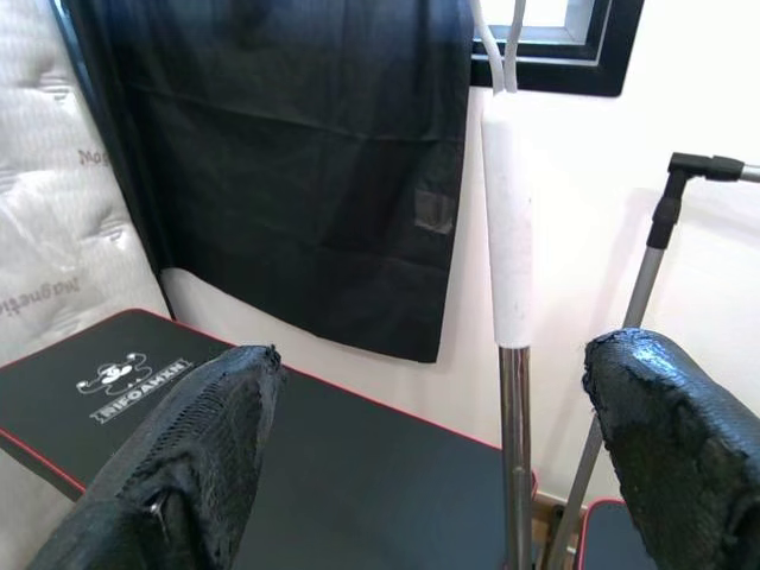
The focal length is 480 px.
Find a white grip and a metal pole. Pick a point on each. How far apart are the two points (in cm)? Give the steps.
White grip: pixel (507, 189), depth ≈ 21.0 cm
Metal pole: pixel (513, 359), depth ≈ 24.3 cm
Gap across the image ≈ 8.0 cm
Depth gap = 24.3 - 21.0 = 3.3 cm
Straight-line distance = sqrt(gap across the image^2 + depth gap^2) = sqrt(8.0^2 + 3.3^2) = 8.7 cm
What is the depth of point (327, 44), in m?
0.673
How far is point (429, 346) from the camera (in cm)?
79.4
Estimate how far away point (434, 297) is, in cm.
75.8
